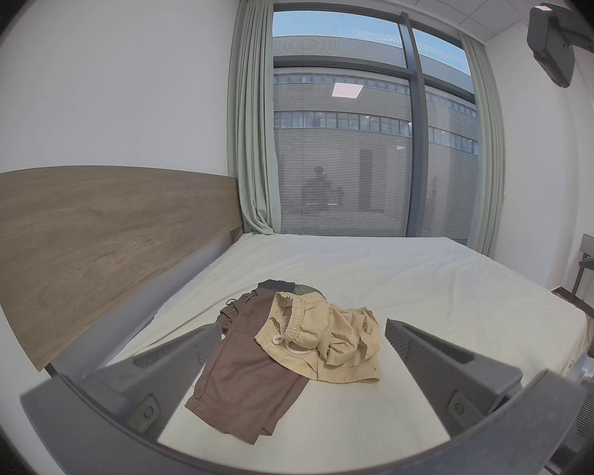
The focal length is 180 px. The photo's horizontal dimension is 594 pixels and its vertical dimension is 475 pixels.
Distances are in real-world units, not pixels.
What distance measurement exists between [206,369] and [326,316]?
284 mm

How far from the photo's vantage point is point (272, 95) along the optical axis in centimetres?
118.2

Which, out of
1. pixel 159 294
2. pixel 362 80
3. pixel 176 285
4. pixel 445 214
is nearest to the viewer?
pixel 159 294

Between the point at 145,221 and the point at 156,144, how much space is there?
1.060ft

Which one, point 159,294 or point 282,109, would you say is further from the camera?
point 282,109

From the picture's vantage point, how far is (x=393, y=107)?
4.237 ft

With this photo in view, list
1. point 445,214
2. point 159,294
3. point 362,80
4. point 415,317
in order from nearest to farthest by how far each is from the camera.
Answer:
point 415,317, point 159,294, point 362,80, point 445,214

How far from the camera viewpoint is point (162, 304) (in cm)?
56.4

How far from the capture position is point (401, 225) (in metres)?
1.591

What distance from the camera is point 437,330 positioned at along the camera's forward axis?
41.8 centimetres

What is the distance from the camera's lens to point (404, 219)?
1573 millimetres

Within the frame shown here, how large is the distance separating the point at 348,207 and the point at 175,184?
135.1 centimetres

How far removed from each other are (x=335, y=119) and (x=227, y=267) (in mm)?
1460

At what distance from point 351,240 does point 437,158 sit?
3.924 feet

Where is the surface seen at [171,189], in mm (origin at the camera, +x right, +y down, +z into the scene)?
(-525, -202, 633)

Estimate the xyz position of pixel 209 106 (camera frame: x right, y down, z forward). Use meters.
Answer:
(-0.566, -0.844, 0.901)

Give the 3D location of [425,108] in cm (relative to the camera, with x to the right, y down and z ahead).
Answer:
(116.5, -117.4, 115.3)

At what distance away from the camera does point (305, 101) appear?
1.311 meters

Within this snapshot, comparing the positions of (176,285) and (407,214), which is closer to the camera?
(176,285)

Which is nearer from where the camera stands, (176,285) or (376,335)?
(376,335)

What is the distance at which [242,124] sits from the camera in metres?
1.183

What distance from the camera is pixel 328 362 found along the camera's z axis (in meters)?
0.347

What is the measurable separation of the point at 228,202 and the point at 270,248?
447 mm
